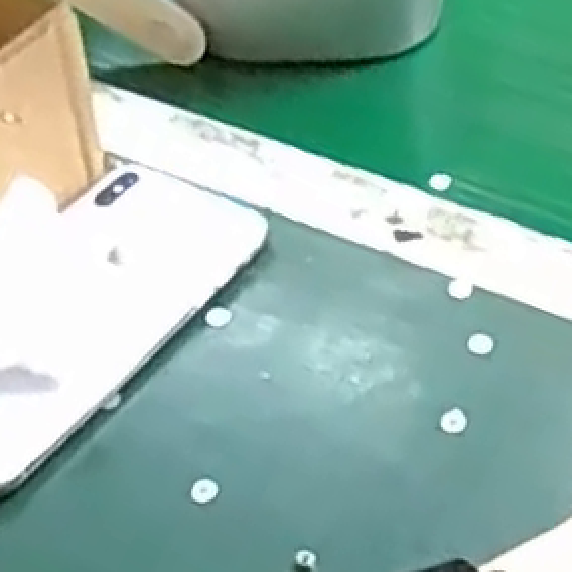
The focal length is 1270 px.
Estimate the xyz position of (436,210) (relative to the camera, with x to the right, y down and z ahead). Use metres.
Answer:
(0.061, -0.031, 0.518)

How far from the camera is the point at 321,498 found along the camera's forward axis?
0.420 m

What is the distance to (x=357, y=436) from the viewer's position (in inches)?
17.18

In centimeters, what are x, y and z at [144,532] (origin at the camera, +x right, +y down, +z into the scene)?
(-4.6, 8.0, 41.4)

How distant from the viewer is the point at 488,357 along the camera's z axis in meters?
0.454

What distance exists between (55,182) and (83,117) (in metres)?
0.027

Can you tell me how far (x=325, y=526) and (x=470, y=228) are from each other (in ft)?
0.501

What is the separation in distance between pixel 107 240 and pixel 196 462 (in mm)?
110

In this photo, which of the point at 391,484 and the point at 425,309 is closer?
the point at 391,484

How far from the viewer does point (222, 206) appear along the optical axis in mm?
516

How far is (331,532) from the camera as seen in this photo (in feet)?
1.352

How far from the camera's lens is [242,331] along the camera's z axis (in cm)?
47.5

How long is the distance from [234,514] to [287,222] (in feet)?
0.451

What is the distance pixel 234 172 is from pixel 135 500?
167 millimetres

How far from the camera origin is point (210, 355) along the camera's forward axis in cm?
46.6

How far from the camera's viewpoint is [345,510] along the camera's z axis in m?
0.417

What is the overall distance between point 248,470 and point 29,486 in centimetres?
7.3

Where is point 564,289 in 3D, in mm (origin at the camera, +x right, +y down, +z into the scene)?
(106, 1, 478)

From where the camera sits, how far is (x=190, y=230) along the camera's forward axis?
1.665ft

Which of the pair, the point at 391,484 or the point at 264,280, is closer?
the point at 391,484

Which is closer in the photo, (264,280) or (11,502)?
(11,502)
